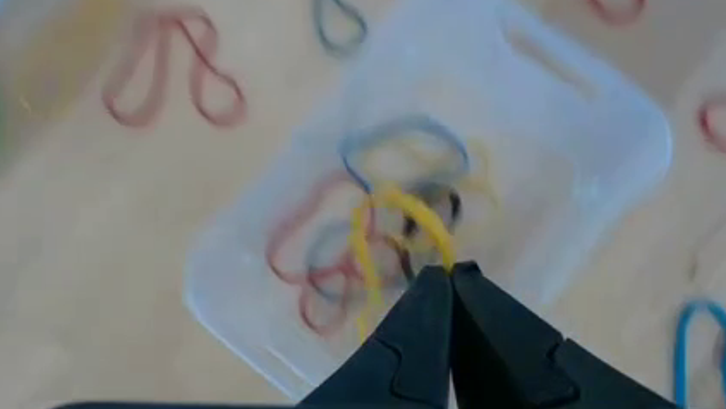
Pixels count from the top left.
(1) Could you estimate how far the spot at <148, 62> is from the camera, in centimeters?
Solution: ~33.1 centimeters
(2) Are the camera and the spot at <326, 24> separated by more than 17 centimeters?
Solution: yes
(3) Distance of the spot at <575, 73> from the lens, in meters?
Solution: ~0.328 meters
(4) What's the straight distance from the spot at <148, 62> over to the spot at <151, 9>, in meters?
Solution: ~0.034 meters
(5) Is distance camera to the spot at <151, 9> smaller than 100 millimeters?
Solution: no
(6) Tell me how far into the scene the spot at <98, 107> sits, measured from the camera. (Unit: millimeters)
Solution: ~327 millimeters
